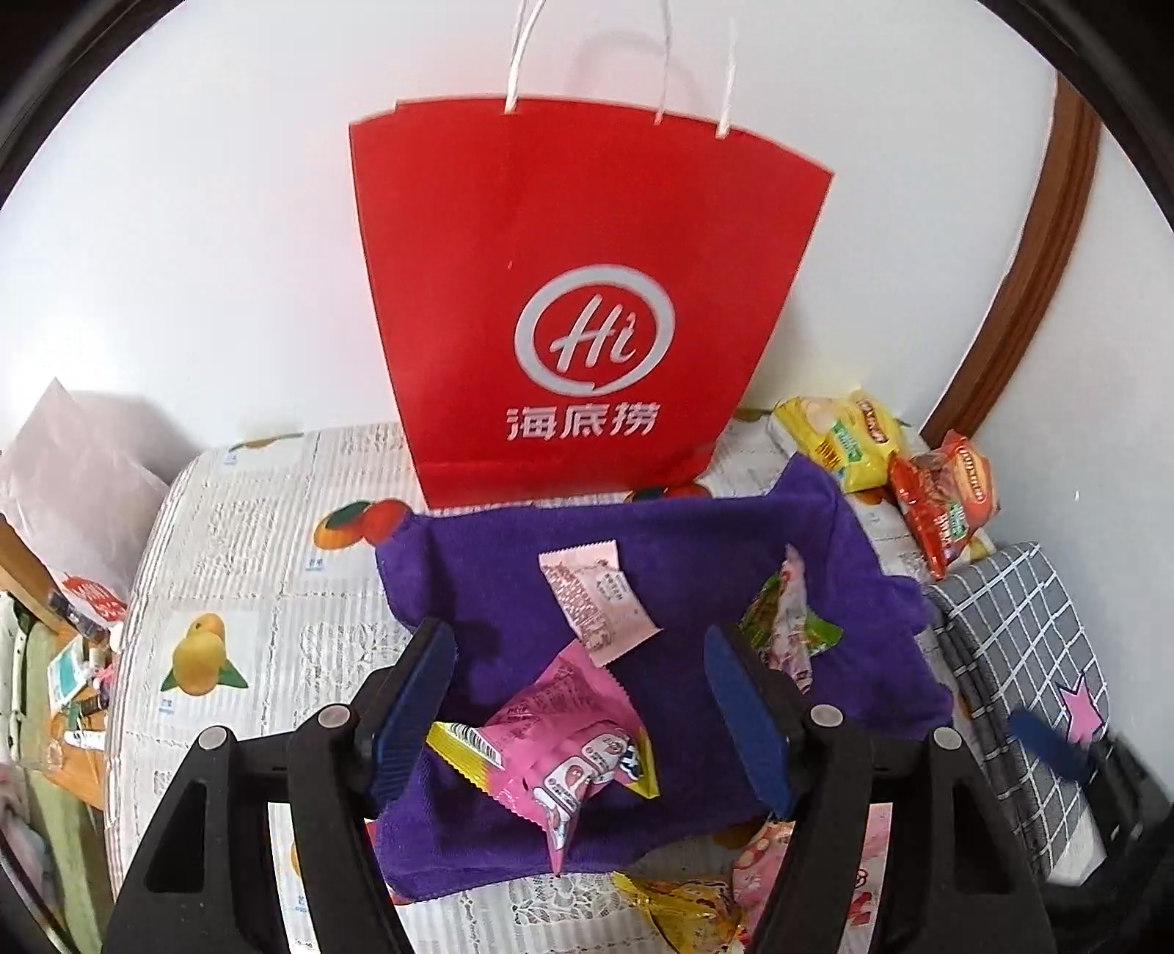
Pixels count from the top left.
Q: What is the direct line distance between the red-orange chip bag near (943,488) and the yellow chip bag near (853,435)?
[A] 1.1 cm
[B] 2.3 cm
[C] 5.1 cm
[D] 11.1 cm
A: [D]
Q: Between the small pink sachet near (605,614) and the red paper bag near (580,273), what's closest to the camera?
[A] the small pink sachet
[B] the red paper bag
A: [B]
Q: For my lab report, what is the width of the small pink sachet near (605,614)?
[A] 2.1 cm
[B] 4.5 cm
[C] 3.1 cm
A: [B]
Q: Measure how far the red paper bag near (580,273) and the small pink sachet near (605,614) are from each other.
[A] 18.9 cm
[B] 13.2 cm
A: [A]
